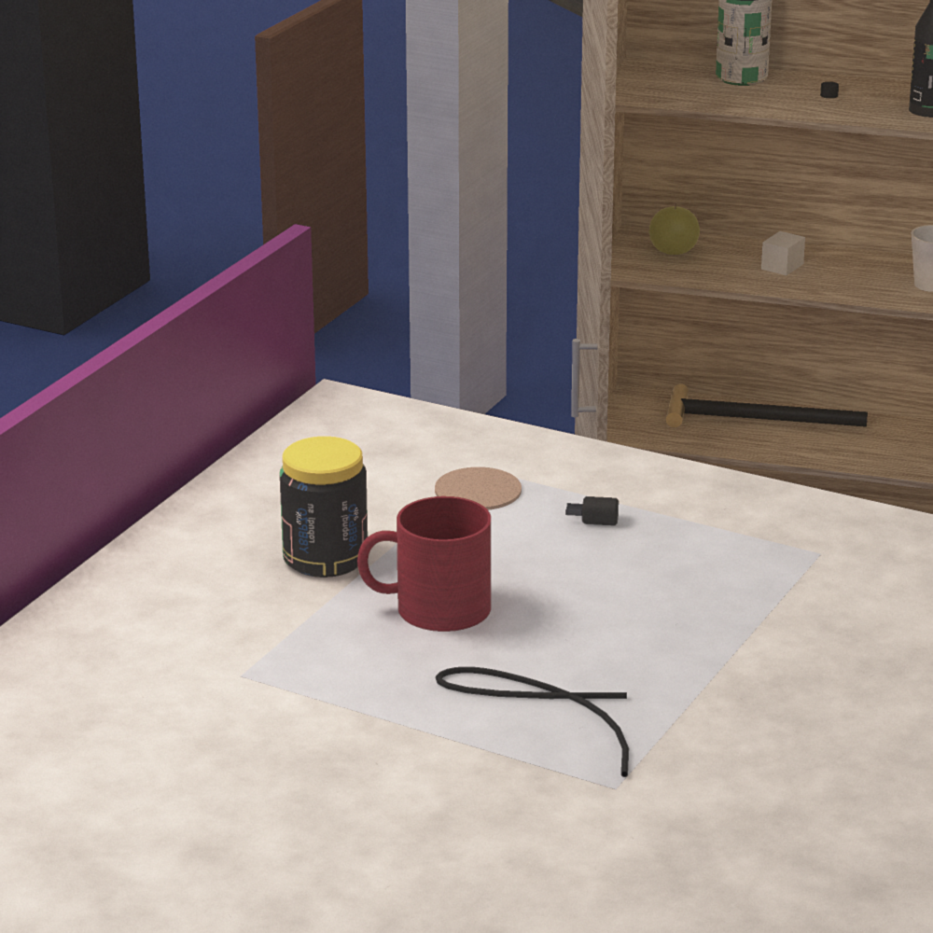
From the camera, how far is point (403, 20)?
23.313 ft

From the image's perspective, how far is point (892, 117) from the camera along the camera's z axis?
12.639 ft

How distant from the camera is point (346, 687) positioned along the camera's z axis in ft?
7.598

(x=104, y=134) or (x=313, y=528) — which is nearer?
(x=313, y=528)

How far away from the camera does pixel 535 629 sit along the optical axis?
7.889 feet

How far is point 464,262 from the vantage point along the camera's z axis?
470.4 centimetres

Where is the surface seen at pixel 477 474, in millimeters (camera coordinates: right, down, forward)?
(11, 8, 2672)

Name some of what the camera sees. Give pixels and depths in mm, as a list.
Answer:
- jar (323, 506): 2450 mm
- coaster (480, 486): 2649 mm

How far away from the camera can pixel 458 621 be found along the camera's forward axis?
2399mm

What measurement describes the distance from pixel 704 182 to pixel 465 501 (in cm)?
184.1

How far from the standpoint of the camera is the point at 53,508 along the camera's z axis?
248.3 cm

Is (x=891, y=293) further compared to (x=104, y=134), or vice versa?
(x=104, y=134)

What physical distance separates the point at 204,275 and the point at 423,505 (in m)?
3.175

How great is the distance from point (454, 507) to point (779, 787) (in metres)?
0.442

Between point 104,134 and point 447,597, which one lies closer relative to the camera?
point 447,597

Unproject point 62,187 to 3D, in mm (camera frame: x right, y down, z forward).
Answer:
(-798, -551, 5135)

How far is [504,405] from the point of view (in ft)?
16.298

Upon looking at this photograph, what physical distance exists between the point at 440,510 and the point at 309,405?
42.9 centimetres
